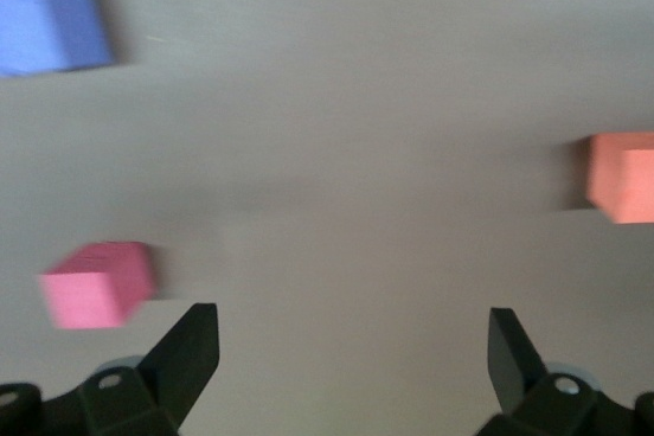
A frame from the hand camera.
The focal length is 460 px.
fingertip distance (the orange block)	29.5 cm
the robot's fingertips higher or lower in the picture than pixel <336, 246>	lower
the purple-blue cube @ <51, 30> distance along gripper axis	19.8 cm
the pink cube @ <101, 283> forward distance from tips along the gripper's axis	24.3 cm
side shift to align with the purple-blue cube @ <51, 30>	24.5 cm to the left
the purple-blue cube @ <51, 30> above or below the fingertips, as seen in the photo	above
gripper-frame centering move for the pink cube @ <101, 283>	24.6 cm to the left; 7.2 cm down
